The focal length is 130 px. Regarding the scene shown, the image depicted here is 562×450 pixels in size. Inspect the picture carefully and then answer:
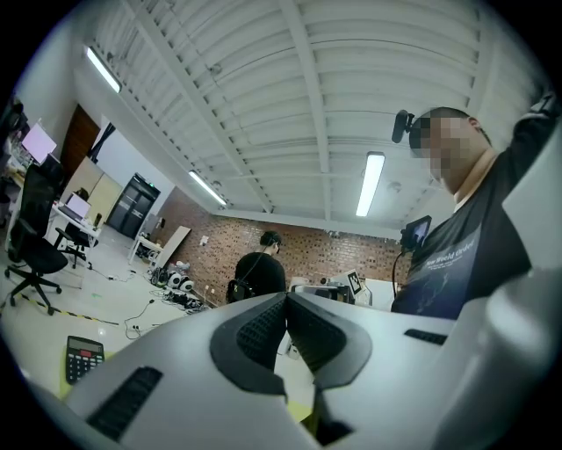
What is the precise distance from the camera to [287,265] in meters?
2.712

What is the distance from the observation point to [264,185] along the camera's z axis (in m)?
2.836

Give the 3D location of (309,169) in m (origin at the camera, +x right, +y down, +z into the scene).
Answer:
(0.427, -0.929, 2.060)

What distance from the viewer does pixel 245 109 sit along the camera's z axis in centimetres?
138.9

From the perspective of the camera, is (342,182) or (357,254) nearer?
(342,182)

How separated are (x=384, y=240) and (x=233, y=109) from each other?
3443mm

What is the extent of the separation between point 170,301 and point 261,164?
10.394 ft

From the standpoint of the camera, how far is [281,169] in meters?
2.241

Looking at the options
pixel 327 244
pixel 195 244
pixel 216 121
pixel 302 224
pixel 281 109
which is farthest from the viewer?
pixel 195 244

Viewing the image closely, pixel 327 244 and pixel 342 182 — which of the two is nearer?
pixel 342 182

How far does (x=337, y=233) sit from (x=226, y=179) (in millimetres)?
2713

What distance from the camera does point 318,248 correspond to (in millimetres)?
2693

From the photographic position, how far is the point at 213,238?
3700mm

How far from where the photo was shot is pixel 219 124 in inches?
65.09

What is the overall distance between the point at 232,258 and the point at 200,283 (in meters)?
1.208

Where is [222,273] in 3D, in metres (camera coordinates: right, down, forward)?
(-1.527, 1.204, 3.073)

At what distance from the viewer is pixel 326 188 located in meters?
2.120

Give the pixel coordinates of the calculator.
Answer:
(83, 358)
